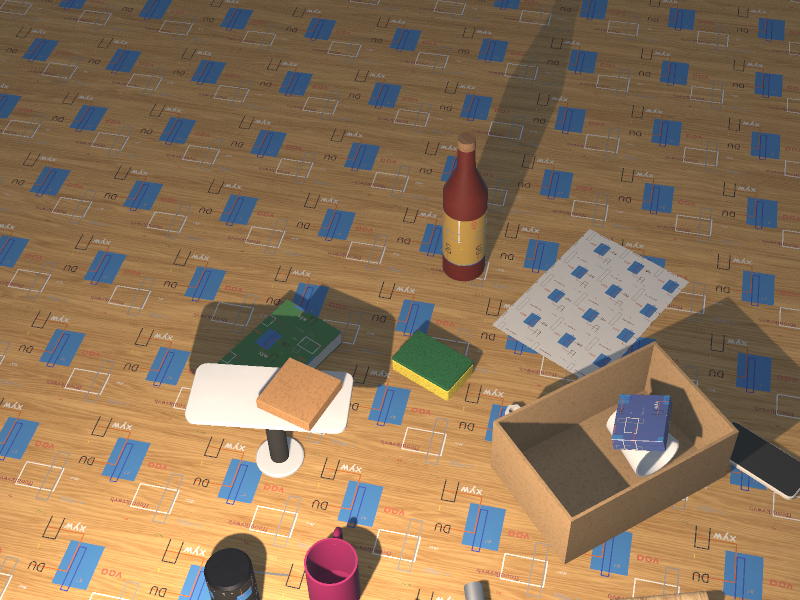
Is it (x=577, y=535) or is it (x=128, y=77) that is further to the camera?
(x=128, y=77)

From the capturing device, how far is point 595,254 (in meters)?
2.198

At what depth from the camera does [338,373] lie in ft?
5.988

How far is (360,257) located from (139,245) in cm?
40.8

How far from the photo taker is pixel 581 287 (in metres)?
2.147

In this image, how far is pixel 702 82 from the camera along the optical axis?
2.513 m

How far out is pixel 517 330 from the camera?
2.085 meters

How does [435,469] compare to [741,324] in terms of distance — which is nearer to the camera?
[435,469]

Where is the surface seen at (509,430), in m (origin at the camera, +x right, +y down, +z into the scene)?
(0.166, 0.198, 1.849)

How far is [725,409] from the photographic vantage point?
6.452 feet

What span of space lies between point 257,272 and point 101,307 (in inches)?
11.00

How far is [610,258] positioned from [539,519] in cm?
58.1

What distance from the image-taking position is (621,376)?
191.9cm

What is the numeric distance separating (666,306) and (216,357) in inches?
30.65

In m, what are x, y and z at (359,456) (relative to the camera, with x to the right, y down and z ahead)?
(-0.064, 0.247, 1.921)

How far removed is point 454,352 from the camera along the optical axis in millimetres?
2014

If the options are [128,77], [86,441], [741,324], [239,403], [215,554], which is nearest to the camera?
[215,554]
